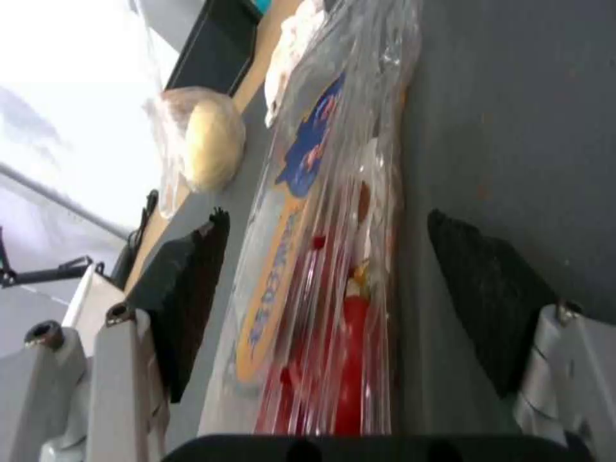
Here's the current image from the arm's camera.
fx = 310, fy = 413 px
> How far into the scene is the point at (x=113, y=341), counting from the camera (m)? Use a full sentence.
In this image, the depth of the point at (x=113, y=341) is roughly 0.072 m.
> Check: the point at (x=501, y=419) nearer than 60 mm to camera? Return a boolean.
false
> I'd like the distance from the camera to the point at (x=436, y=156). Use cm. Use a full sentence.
The camera sees the point at (x=436, y=156) at a depth of 15.1 cm.
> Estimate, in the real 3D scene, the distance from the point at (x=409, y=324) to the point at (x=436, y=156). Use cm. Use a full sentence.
The estimated distance from the point at (x=436, y=156) to the point at (x=409, y=324) is 6.3 cm.
